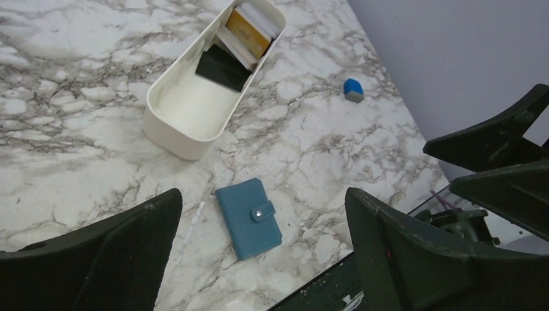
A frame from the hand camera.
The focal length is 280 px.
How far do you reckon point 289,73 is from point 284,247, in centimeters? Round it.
36
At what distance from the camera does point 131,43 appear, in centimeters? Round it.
44
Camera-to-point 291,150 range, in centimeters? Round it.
52
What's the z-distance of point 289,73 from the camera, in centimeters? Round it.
59
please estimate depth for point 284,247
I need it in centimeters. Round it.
44
